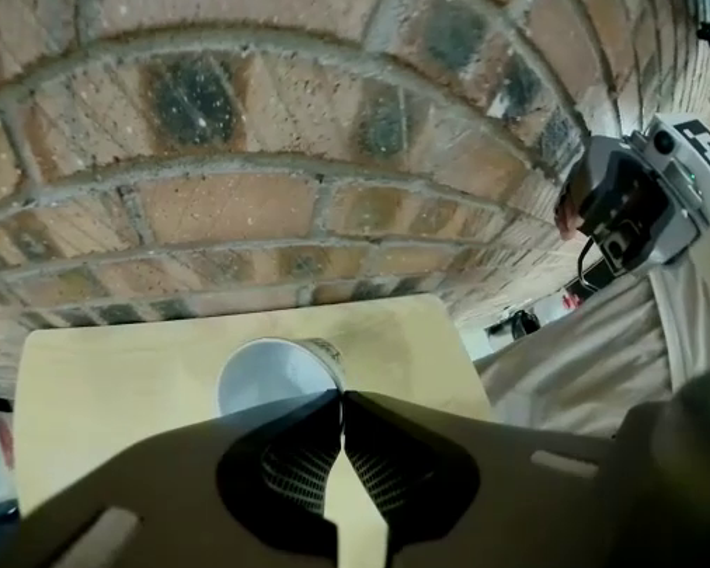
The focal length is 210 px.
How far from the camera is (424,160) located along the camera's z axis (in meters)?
0.132

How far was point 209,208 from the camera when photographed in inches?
4.29

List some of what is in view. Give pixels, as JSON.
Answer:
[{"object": "wooden table", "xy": [139, 373]}, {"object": "white paper cup", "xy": [277, 373]}]

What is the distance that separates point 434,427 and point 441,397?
21.5 centimetres

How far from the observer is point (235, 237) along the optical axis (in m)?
0.136

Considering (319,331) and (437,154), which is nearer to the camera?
(437,154)

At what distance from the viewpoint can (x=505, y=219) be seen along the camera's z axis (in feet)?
0.763

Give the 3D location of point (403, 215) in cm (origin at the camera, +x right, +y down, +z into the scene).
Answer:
(4.2, -5.9, 17.6)

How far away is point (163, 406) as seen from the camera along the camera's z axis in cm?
13.5

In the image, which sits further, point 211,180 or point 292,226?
point 292,226

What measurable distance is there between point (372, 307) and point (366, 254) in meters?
0.096

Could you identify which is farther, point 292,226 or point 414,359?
point 414,359

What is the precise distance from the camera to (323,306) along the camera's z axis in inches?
10.08

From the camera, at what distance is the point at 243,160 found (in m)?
0.095

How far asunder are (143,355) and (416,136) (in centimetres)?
30.0

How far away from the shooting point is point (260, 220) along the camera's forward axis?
133 mm

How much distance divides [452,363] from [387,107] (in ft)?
0.972

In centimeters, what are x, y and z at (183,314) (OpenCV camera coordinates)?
(-18.4, 3.3, 18.6)
